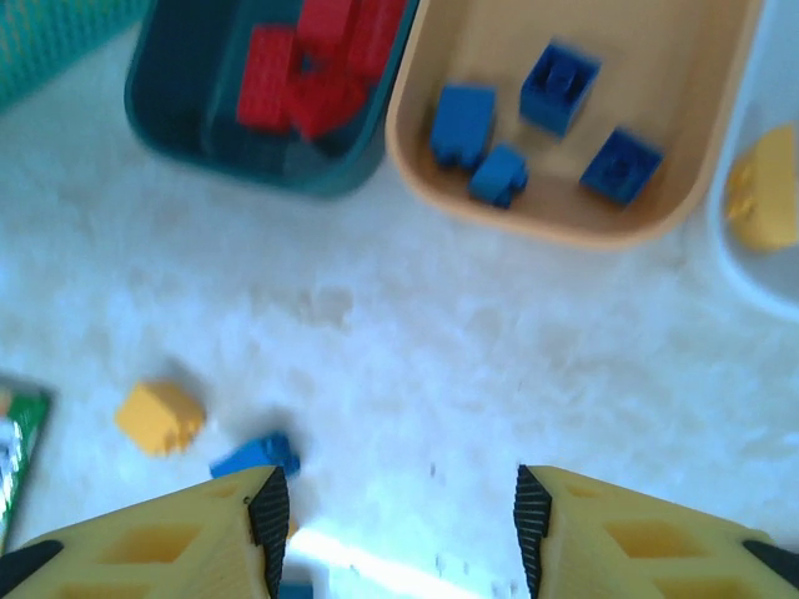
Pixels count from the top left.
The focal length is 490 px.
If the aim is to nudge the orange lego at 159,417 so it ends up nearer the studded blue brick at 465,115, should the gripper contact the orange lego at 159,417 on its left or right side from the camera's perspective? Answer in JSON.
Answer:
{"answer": "left"}
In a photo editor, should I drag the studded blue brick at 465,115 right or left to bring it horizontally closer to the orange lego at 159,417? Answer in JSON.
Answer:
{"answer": "left"}
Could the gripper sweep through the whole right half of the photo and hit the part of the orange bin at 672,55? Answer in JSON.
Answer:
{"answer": "yes"}
